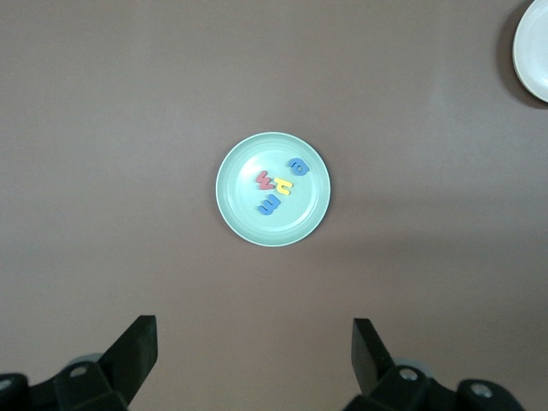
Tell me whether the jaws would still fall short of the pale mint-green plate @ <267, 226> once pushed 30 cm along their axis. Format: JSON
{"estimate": true}
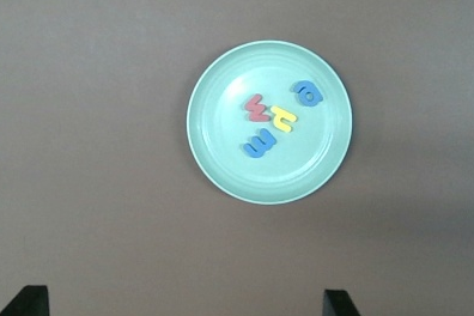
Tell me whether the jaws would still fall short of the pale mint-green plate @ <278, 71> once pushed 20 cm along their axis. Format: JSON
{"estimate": true}
